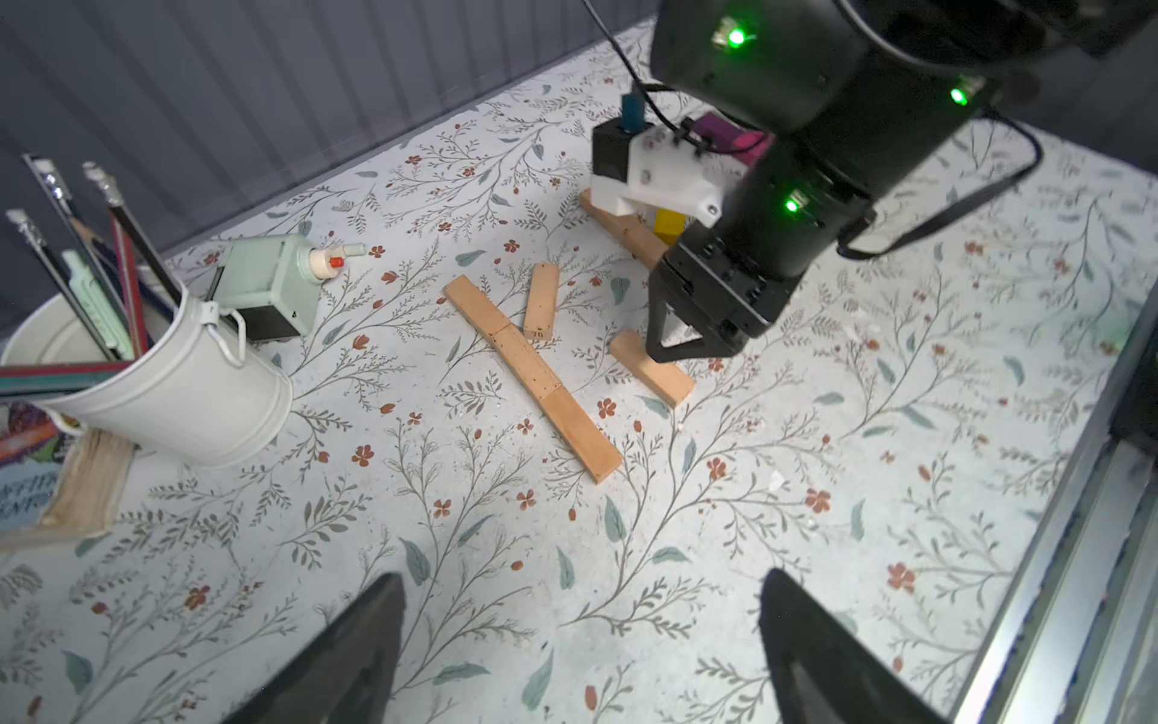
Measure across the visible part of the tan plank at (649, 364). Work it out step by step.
Actual size ≈ 7.6 cm
Edge pixels: (616, 336), (686, 397)
Size in pixels = √((686 − 616)² + (397 − 336)²) = 93 px
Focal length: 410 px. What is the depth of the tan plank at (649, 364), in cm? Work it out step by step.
Depth = focal length × actual size / size in pixels = 410 × 7.6 / 93 = 33.5 cm
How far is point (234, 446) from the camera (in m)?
0.305
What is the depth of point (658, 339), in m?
0.269
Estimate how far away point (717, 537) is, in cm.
28.5
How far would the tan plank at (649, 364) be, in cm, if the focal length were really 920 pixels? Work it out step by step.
Depth = focal length × actual size / size in pixels = 920 × 7.6 / 93 = 75.2 cm
